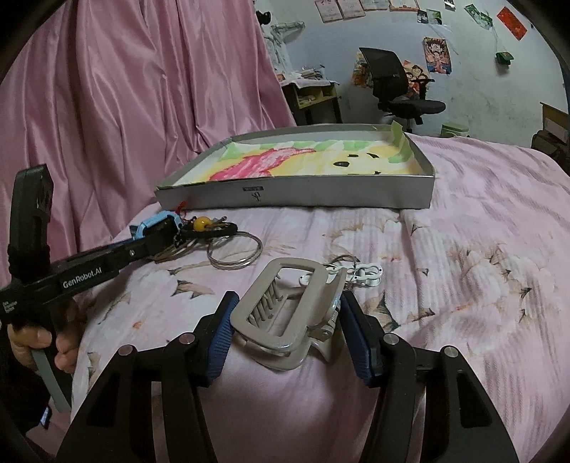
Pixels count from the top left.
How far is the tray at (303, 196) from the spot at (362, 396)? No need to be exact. Approximately 7 inches.
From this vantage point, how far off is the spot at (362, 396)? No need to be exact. Close to 3 inches.
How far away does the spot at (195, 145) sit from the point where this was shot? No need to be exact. The camera is 31 inches from the spot at (195, 145).
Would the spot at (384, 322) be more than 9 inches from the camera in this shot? No
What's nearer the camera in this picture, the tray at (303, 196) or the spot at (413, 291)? The spot at (413, 291) is nearer the lens.
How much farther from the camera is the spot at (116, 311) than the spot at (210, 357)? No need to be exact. 2 inches more distance.
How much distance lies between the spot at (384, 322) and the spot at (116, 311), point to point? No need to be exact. approx 7 inches
